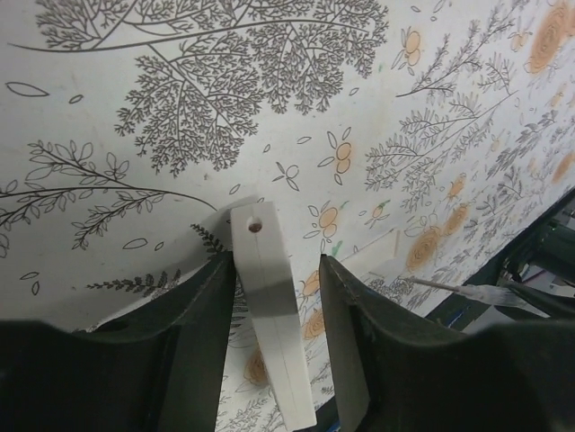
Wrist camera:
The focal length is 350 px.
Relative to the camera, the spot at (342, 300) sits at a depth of 4.0 in.
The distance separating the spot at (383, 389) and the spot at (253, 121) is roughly 4.1 in.
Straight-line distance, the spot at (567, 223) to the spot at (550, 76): 12.8 in.
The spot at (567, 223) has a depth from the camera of 19.7 in.
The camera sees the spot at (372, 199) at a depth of 8.1 in.
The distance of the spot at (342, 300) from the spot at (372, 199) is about 4.6 in.
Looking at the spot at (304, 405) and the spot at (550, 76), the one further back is the spot at (550, 76).
